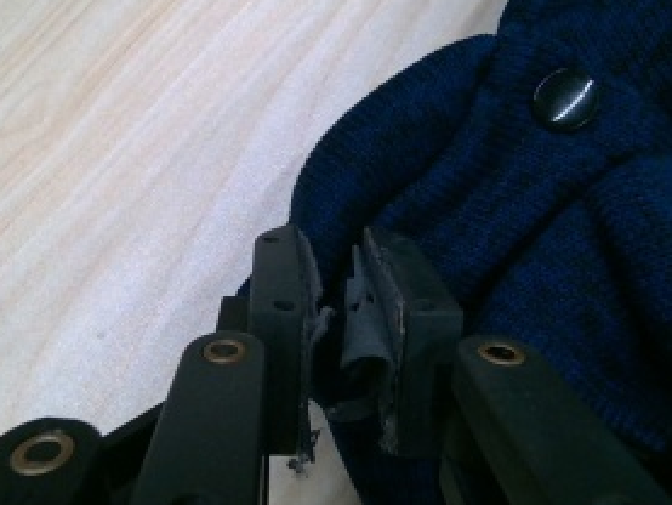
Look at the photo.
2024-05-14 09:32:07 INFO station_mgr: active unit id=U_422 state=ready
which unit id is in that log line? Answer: U_422
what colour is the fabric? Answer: dark navy blue
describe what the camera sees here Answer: A black two-jaw gripper with worn, peeling pads is positioned at the edge of a dark blue knit garment with a shiny button, lying on a pale wood-grain surface.
Quick one: depth of the dark button at <566, 95>? Answer: 3.7 inches.
Check if point <440, 171> is closer to camera than point <115, 78>. Answer: Yep.
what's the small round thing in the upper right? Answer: a shiny dark button
In this picture, how far from the camera is point <403, 112>? Answer: 3.9 inches.
